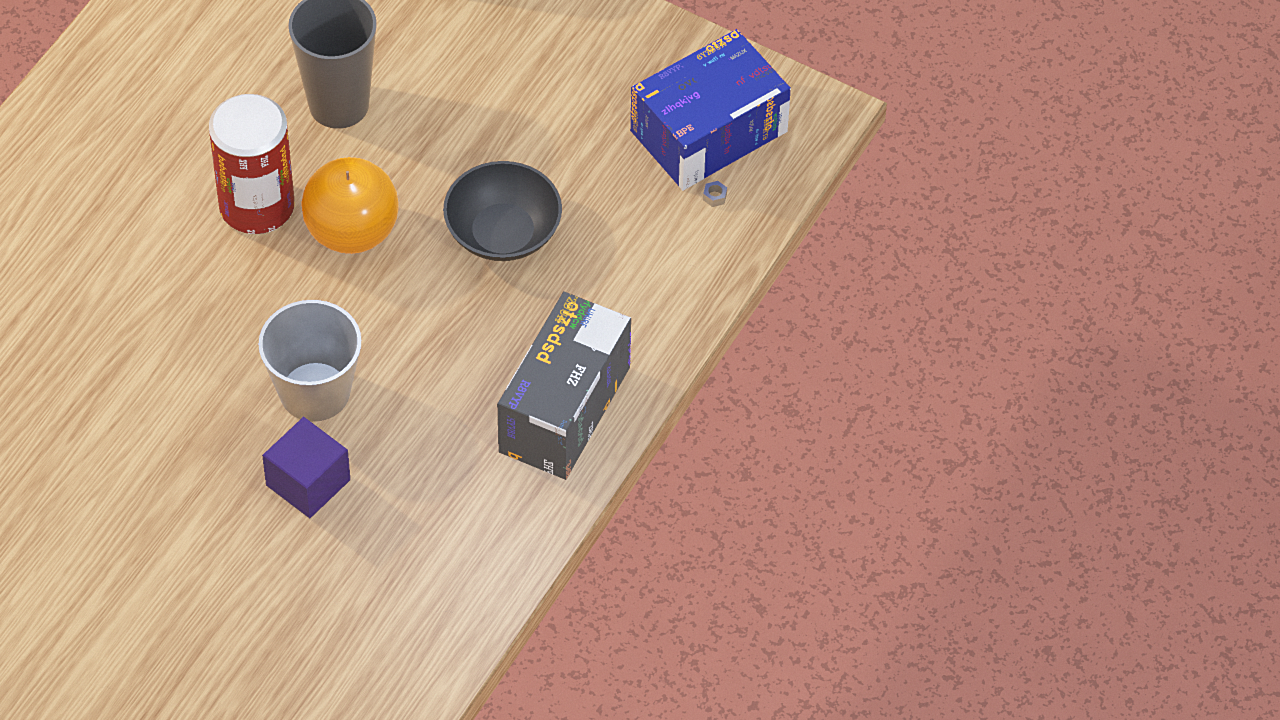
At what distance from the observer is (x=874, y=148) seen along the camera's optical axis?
457.1 centimetres

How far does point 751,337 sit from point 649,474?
0.720ft

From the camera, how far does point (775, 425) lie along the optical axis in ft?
14.283

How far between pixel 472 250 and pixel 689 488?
1.045 meters

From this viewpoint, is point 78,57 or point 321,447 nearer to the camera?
point 321,447

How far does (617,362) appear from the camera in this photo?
323.2 centimetres

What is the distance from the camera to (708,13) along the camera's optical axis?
15.356ft

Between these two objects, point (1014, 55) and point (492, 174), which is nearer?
point (492, 174)

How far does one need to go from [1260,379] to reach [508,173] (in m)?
1.333

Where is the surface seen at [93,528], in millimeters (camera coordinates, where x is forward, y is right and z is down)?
(3186, -451, 139)

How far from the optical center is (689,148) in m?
3.339

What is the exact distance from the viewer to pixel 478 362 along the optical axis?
10.772ft

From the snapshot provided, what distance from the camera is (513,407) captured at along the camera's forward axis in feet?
10.392

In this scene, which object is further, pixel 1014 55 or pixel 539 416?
pixel 1014 55

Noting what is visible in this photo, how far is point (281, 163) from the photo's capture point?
3.287 m

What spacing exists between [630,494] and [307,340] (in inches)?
43.01

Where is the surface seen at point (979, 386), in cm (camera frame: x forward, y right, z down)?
(438.7, 38.6, 3.0)
